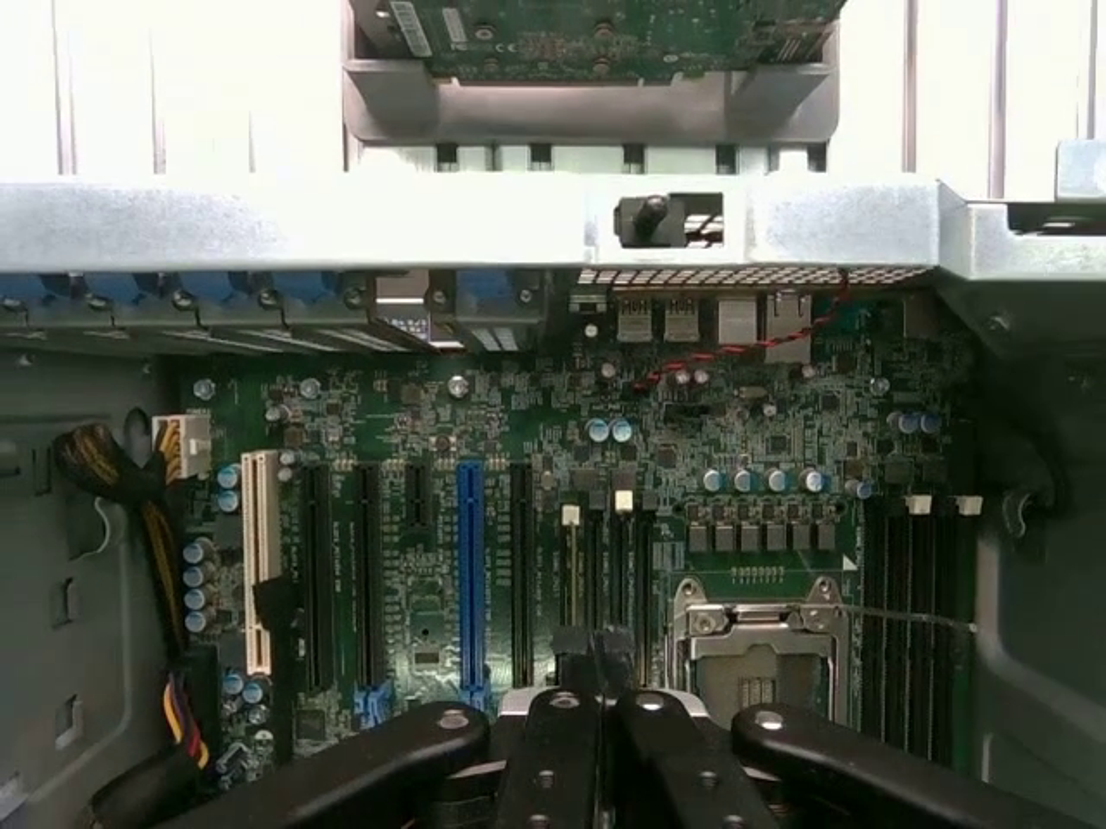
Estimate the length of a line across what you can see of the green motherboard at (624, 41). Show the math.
Real span: about 14.6 cm
Opposite edges: (406, 41), (823, 41)
Span in pixels = 823 - 406 = 417 px
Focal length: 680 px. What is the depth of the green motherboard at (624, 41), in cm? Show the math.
Distance from the camera = focal length * real span / span in pixels = 680 * 14.6 / 417 = 23.8 cm
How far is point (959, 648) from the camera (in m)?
0.282
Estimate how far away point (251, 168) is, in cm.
28.2
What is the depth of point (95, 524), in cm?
22.7
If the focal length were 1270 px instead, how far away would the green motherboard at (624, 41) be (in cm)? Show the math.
Distance from the camera = focal length * real span / span in pixels = 1270 * 14.6 / 417 = 44.5 cm
